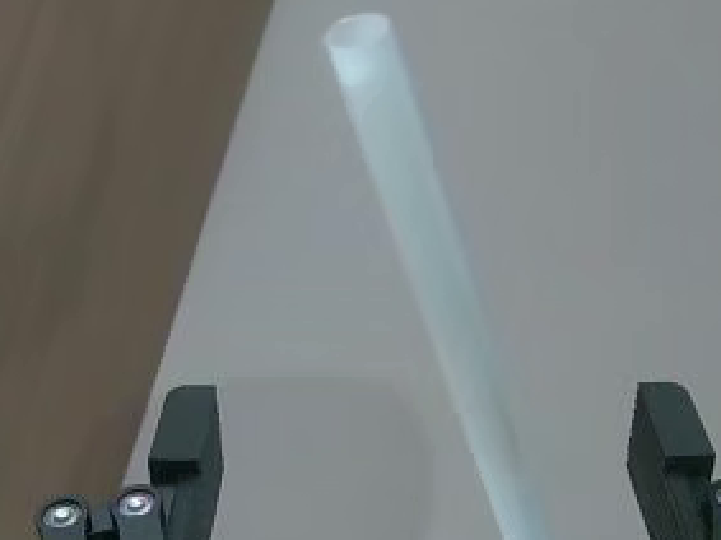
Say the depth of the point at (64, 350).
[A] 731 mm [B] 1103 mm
[A] 731 mm
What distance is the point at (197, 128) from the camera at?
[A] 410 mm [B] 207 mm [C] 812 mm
[C] 812 mm
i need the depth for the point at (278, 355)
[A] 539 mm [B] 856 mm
[B] 856 mm
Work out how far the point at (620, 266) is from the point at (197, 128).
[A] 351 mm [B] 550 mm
[A] 351 mm
